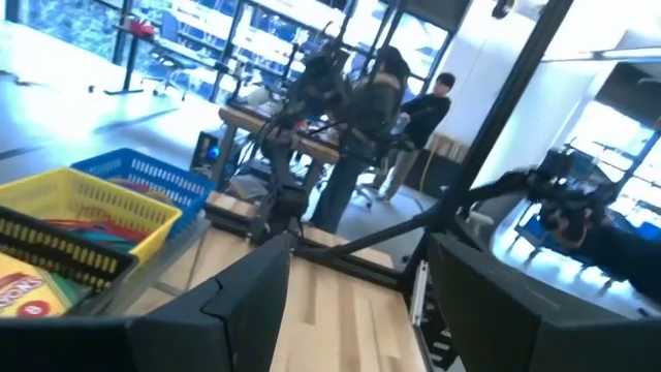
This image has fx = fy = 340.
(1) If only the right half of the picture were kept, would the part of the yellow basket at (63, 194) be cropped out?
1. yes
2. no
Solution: 1
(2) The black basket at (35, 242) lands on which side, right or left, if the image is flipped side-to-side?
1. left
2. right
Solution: 2
